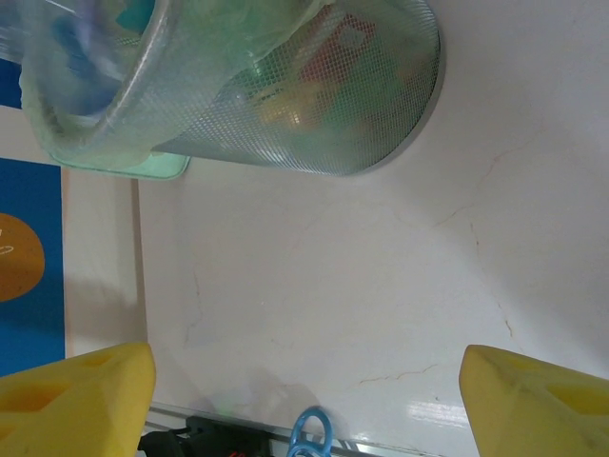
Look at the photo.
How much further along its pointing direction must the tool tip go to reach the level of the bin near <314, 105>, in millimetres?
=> That'd be 212 mm.
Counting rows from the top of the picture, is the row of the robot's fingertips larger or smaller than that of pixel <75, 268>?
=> The row number is larger for the robot's fingertips.
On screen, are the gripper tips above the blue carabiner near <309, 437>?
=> Yes.
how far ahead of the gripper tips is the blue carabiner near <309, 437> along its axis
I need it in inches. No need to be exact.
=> 9 in along the approach axis.
